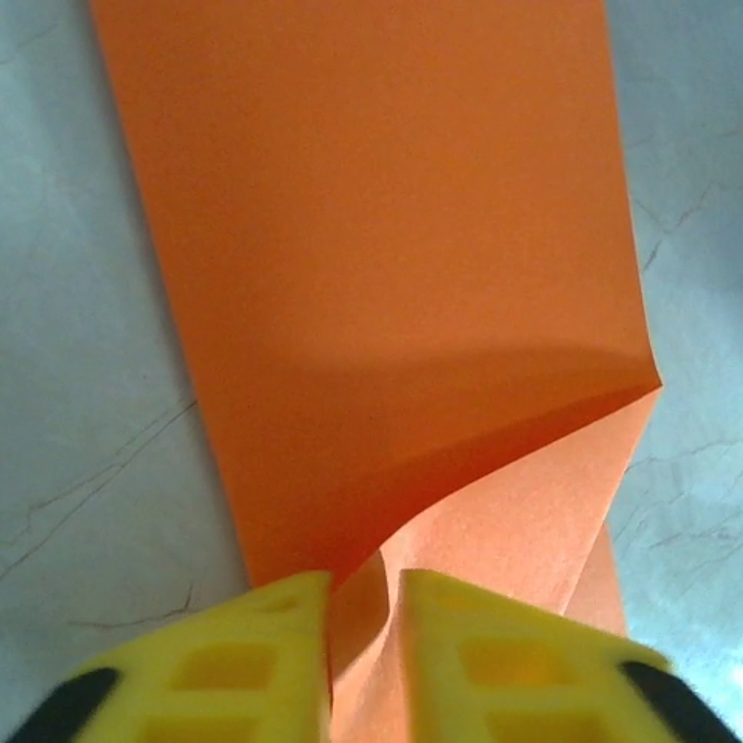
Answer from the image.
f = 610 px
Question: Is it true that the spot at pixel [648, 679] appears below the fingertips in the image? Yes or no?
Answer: Yes.

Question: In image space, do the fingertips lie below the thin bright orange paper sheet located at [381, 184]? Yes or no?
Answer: Yes.

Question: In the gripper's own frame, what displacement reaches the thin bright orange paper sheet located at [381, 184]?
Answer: Right: 0.3 centimeters, then up: 5.4 centimeters, then forward: 5.0 centimeters.

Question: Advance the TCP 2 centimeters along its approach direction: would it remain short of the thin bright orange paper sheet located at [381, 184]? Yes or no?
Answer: Yes.

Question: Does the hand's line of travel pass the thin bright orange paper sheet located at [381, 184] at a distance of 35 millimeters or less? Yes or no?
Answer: No.

